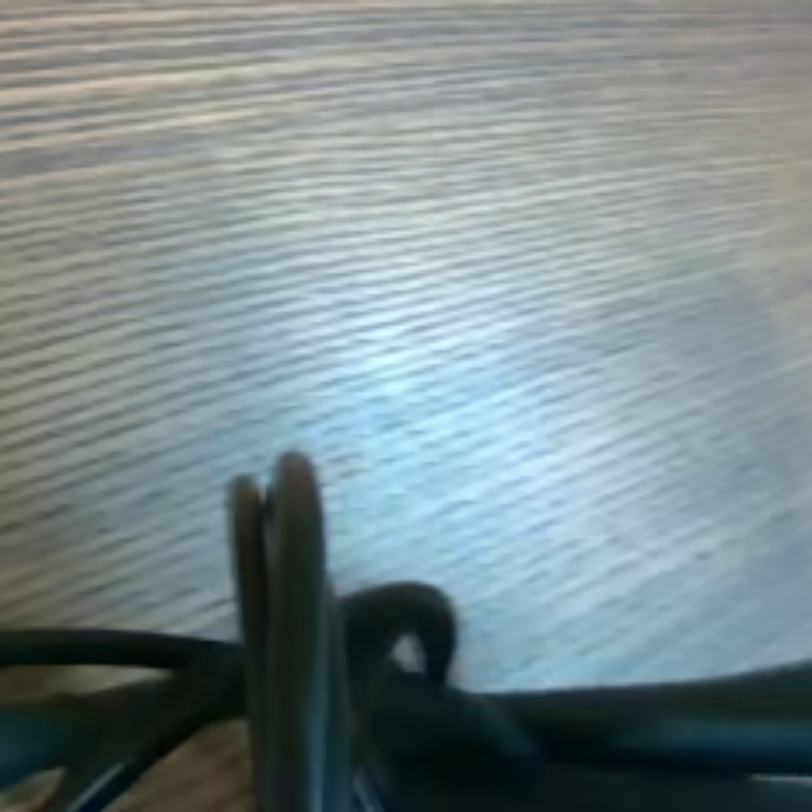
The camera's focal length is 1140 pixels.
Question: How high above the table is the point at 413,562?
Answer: It's 0.0 cm up.

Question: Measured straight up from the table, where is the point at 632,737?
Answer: Its height is 5.5 cm.

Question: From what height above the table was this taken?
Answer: It's 14.0 cm up.

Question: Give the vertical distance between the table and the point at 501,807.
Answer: It's 4.7 cm up.

